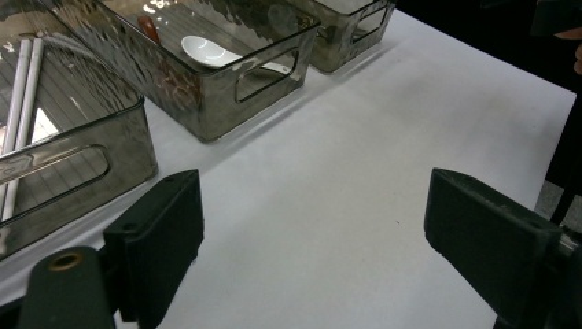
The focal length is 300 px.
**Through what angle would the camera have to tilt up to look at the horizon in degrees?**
~51 degrees

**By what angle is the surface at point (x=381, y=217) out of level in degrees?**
~0 degrees

